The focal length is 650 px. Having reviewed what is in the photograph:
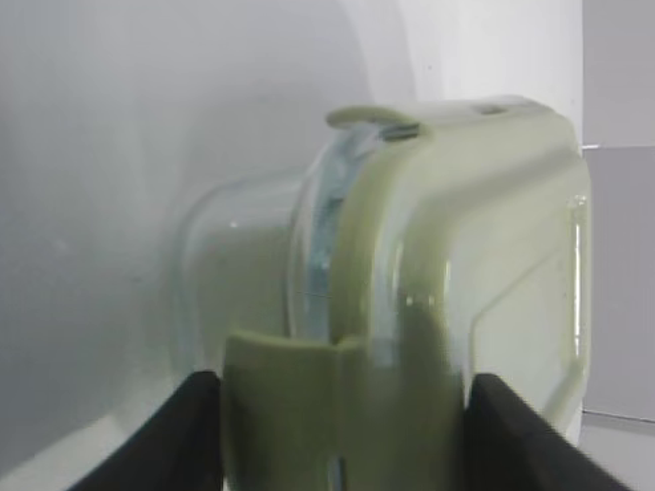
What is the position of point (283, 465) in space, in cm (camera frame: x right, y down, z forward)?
(-0.7, 3.4, 10.0)

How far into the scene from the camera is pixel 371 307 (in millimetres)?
94

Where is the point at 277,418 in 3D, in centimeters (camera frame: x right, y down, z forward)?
(-0.8, 2.6, 9.9)

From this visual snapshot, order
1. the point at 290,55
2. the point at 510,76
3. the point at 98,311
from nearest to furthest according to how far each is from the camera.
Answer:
the point at 98,311 → the point at 290,55 → the point at 510,76

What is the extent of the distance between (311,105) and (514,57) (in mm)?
212

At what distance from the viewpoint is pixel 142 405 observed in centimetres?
13.5

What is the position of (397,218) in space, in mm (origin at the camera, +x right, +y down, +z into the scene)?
(11, -4, 99)

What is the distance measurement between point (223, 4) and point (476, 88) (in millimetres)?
182

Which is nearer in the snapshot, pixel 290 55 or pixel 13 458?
pixel 13 458

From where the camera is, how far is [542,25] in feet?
1.34

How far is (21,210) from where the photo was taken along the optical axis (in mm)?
110

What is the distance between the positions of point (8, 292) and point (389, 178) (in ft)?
0.21

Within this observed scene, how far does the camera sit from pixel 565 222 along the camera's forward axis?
6.86 inches

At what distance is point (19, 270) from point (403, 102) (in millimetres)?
157

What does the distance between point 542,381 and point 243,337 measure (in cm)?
9.4

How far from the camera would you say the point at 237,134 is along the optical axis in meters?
0.16

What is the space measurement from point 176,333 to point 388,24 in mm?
137

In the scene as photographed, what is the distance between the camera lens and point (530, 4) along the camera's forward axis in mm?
382

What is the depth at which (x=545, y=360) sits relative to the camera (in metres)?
0.17

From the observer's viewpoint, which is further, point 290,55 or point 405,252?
point 290,55

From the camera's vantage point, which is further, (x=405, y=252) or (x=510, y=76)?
(x=510, y=76)

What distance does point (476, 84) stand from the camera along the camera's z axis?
12.07 inches

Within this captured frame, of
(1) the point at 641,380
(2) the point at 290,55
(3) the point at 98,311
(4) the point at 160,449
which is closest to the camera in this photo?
(4) the point at 160,449
